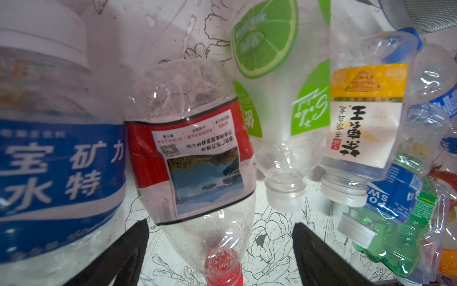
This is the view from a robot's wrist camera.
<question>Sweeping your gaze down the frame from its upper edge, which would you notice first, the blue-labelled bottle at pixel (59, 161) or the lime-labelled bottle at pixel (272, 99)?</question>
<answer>the lime-labelled bottle</answer>
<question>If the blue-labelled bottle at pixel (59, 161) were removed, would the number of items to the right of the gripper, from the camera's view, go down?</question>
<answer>no</answer>
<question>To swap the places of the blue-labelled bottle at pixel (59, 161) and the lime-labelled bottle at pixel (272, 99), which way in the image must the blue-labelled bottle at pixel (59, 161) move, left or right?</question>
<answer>right</answer>
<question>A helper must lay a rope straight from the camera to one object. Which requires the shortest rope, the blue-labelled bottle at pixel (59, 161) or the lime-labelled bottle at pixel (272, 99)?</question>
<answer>the blue-labelled bottle</answer>
